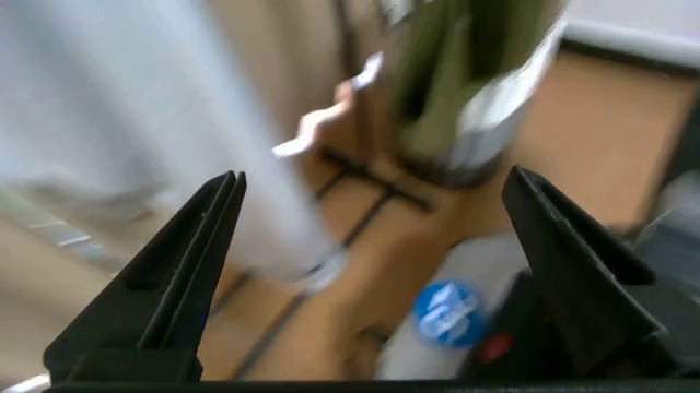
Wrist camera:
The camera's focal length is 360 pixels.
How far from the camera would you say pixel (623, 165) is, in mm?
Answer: 932
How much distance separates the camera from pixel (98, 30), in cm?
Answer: 19.9
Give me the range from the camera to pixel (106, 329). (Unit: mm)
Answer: 85
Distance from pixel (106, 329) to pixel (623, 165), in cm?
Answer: 117.5
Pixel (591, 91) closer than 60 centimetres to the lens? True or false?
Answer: False.
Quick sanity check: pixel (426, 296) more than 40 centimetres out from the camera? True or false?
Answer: True.
